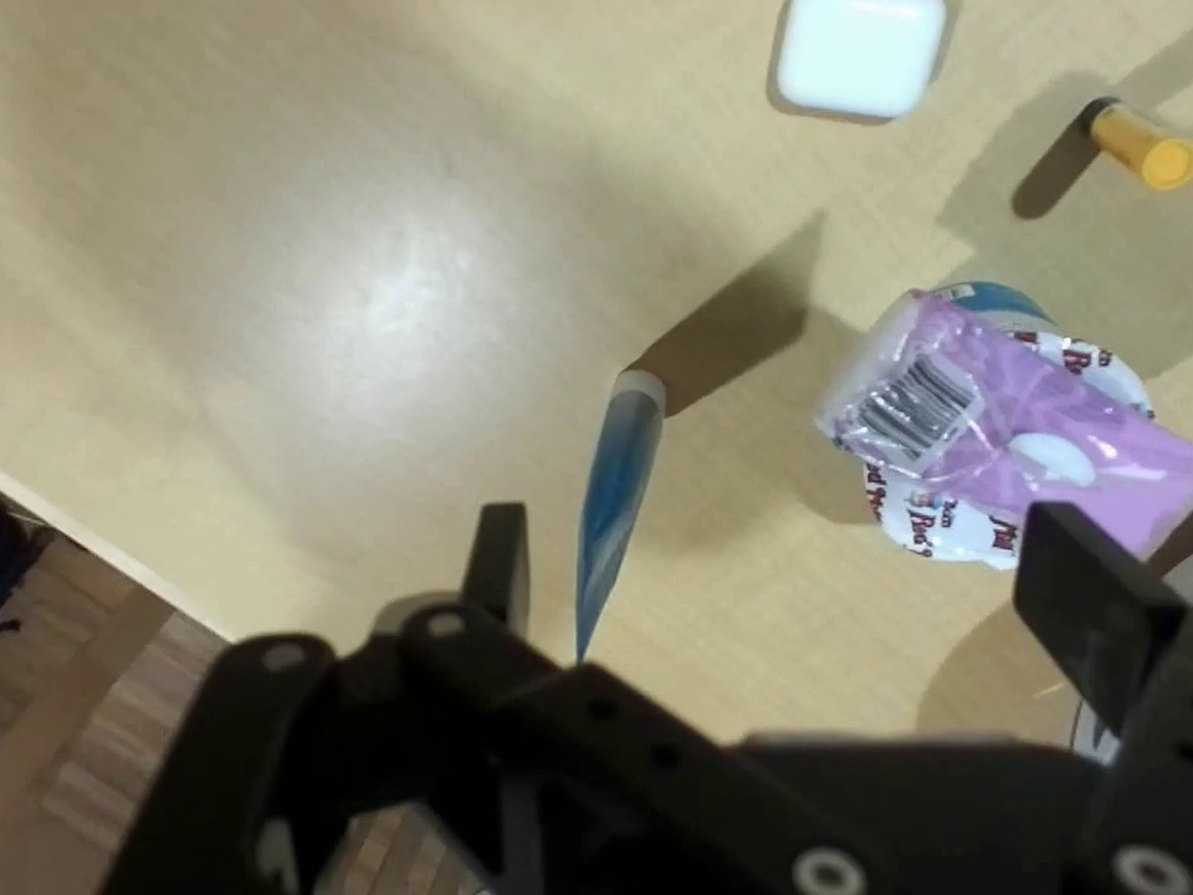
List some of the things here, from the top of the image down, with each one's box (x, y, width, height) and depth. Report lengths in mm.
1. white earbud case: [775, 0, 171, 118], 322 mm
2. white printed food container: [864, 281, 289, 290], 335 mm
3. blue translucent tube: [575, 370, 91, 290], 366 mm

